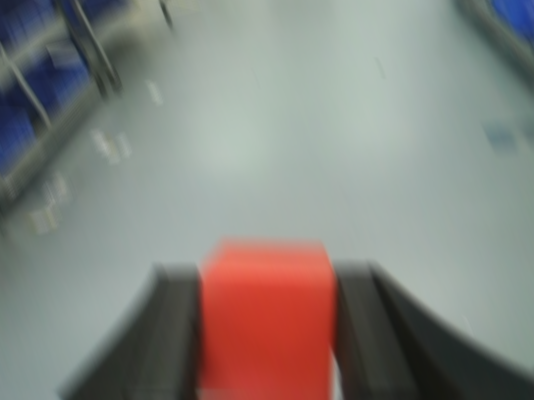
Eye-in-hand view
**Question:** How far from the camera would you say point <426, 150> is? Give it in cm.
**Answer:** 144

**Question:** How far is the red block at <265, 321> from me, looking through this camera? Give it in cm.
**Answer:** 11

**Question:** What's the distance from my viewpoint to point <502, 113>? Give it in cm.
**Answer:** 145

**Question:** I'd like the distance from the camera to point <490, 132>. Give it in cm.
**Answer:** 133

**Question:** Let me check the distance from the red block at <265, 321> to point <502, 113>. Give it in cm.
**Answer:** 160

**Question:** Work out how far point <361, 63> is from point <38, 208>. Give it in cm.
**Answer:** 189

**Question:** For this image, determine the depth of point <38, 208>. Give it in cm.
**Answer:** 231

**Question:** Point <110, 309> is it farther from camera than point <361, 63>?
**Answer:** No.

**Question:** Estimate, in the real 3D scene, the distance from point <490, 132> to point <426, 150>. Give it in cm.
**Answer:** 20

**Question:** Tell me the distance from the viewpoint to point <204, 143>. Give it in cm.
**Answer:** 201

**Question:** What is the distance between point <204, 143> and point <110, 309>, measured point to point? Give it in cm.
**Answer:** 100

